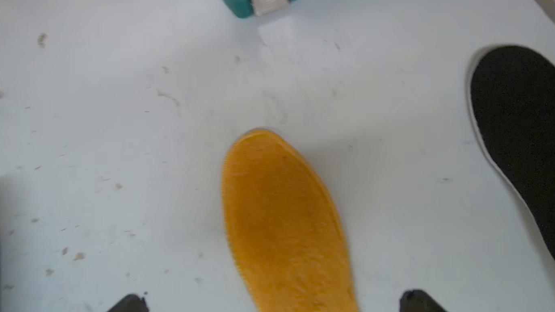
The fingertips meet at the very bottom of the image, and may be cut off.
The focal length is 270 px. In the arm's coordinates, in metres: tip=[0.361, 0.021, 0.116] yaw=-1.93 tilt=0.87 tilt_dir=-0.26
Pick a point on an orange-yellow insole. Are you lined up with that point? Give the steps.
Orange-yellow insole: at (282, 223)
Spot straight below the gripper: (286, 295)
Gap right in the image ≈ -0.002 m
Gap up in the image ≈ 0.045 m
Image right, in the arm's axes = (cos(yaw), sin(yaw)) = (cos(-1.93), sin(-1.93)) = (-0.352, -0.936)
Image up, in the arm's axes = (-sin(yaw), cos(yaw)) = (0.936, -0.352)
Move = gap right * image right + gap up * image up = -0.002 * (-0.352, -0.936) + 0.045 * (0.936, -0.352) = (0.043, -0.014) m
New position = tip + move = (0.361, 0.021) + (0.043, -0.014) = (0.404, 0.007) m
Distance to move = sqrt(0.043^2 + (-0.014)^2) = 0.045 m
Lined up (within 0.02 m)? 0.045 >= 0.02, so no
